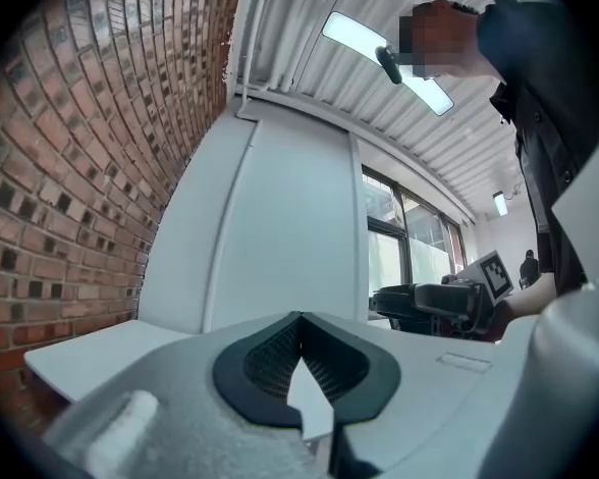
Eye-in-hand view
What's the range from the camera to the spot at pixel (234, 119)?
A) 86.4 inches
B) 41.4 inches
B
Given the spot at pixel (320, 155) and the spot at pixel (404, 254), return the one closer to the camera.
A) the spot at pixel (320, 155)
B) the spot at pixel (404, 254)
A
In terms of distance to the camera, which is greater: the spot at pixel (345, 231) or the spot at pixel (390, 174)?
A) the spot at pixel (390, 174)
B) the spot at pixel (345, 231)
A
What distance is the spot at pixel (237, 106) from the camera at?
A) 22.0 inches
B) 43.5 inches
B
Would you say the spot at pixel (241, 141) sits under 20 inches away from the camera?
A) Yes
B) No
B
